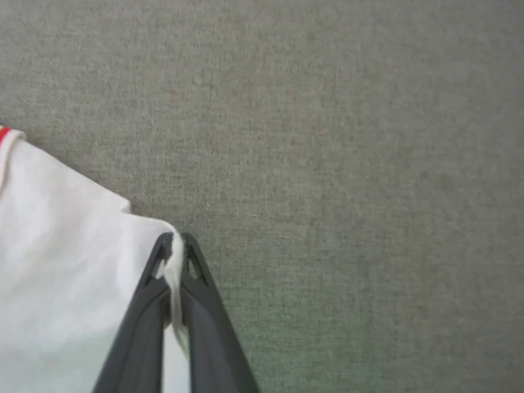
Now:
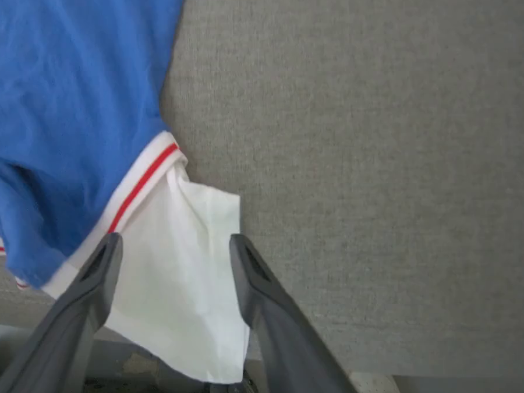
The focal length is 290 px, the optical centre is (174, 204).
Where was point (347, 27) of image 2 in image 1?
[367, 392]
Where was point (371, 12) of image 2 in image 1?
[401, 368]
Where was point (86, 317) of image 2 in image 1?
on the gripper
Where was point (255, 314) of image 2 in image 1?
on the gripper
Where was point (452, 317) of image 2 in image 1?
out of view
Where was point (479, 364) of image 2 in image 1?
out of view
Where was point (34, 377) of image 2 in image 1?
on the gripper
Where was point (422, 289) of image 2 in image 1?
out of view
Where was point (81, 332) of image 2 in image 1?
on the gripper
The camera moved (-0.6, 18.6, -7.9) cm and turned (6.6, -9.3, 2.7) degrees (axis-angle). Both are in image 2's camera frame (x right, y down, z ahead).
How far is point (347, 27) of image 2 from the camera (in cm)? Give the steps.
Match in image 1: (367, 392)
Lens distortion: too large to triangulate
Depth ~ 16.6 cm
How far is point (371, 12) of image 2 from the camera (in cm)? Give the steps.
Match in image 1: (401, 368)
Lens distortion: too large to triangulate
Depth ~ 16.6 cm
